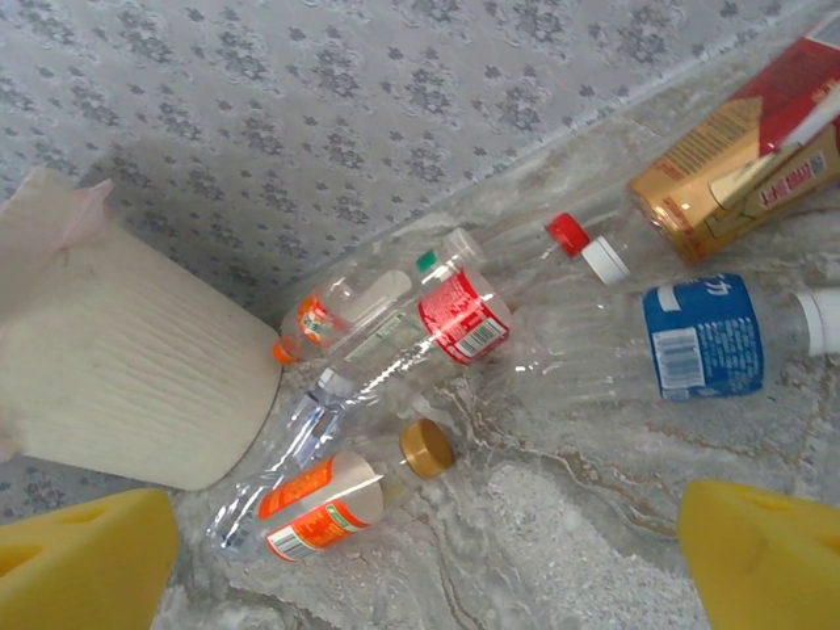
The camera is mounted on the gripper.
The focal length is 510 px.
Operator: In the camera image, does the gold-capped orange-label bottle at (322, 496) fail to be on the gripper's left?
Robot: no
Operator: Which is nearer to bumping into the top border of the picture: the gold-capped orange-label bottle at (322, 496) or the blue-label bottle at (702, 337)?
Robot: the blue-label bottle
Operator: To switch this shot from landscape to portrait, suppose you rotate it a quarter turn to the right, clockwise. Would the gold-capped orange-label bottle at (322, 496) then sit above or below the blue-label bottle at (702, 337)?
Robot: above
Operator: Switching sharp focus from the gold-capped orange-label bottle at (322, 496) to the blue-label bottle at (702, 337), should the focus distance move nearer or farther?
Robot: nearer
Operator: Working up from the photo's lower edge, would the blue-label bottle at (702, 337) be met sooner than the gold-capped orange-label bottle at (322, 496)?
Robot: no
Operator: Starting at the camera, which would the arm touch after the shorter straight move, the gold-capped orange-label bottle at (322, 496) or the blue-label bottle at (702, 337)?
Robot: the blue-label bottle
